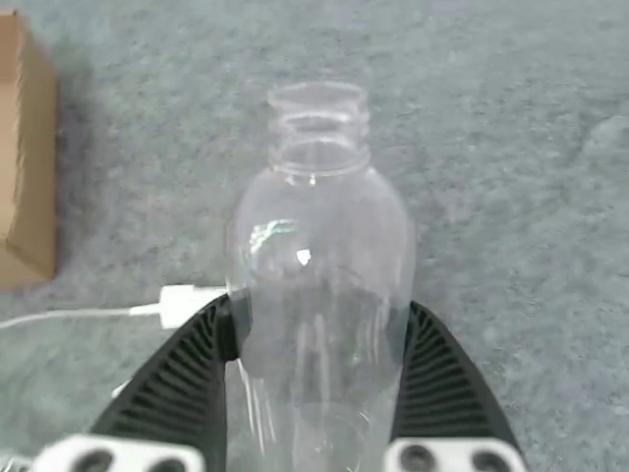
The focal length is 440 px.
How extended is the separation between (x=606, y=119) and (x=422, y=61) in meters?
0.148

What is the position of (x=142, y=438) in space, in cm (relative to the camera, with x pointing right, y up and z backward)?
(-3.2, -3.6, -8.0)

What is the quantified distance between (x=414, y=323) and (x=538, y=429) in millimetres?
179

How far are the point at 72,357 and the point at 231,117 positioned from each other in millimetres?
181

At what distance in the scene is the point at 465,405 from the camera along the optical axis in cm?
8.9

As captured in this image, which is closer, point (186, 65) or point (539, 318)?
point (539, 318)

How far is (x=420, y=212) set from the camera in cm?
29.4

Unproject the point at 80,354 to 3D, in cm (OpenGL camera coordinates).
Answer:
(-13.4, -6.4, -24.4)

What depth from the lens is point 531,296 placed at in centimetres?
27.7

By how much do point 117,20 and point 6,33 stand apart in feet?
0.300

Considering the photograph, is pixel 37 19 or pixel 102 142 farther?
pixel 37 19

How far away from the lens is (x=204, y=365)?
102 mm

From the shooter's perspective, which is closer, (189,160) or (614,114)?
(189,160)

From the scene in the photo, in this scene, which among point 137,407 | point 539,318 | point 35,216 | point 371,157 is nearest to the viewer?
point 137,407

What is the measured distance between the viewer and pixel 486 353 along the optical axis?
0.262 metres

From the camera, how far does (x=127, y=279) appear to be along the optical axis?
0.861 feet

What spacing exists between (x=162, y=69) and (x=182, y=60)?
1.6 cm

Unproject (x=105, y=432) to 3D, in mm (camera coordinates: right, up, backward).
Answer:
(-39, -35, -79)

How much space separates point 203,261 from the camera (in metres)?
0.271

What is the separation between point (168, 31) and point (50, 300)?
0.215m

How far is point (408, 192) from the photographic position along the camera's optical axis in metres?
0.300

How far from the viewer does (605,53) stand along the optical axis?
37.0 centimetres

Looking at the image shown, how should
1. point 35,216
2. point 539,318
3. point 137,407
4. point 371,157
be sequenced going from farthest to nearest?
1. point 371,157
2. point 539,318
3. point 35,216
4. point 137,407
